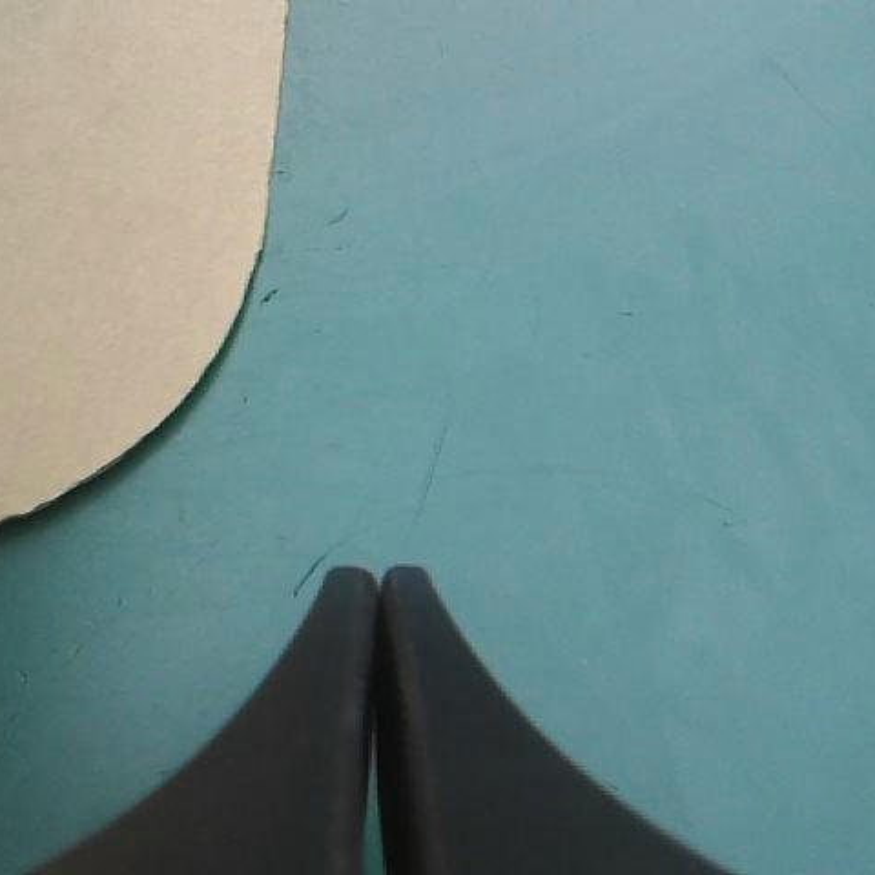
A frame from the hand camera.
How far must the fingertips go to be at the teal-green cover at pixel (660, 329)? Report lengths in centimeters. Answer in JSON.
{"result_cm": 16.5}
